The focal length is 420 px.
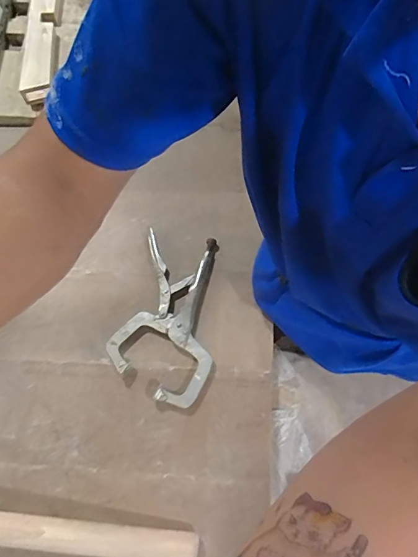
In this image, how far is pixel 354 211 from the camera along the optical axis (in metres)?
0.286

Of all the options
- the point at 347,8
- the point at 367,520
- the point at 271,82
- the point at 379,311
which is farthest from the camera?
the point at 379,311

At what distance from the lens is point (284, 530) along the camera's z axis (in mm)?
226

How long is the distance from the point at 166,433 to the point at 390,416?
43.1cm

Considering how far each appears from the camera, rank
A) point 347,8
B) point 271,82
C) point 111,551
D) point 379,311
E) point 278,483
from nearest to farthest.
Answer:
point 347,8 < point 271,82 < point 379,311 < point 111,551 < point 278,483

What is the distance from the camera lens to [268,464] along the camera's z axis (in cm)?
64.1

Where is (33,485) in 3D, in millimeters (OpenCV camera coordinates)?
(-266, 314, 644)

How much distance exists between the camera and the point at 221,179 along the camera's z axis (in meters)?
0.774

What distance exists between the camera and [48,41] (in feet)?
2.860

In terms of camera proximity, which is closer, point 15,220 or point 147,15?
point 147,15

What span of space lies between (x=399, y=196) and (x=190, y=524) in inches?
21.51

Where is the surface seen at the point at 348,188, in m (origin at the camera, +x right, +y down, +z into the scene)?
(0.090, -0.058, 0.274)

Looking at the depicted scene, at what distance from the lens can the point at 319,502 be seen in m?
0.237

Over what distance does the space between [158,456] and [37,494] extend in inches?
7.52

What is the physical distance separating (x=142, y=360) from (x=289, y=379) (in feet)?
0.790

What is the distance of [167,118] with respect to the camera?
0.285m

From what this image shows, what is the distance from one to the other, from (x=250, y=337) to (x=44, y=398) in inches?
13.74

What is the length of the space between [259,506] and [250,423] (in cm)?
11.3

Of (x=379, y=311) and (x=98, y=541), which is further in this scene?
(x=98, y=541)

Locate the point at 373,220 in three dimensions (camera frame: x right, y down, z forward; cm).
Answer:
(10.8, -3.8, 27.9)

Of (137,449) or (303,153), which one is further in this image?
(137,449)

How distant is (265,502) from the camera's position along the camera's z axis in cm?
61.4

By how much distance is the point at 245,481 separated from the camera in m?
0.629
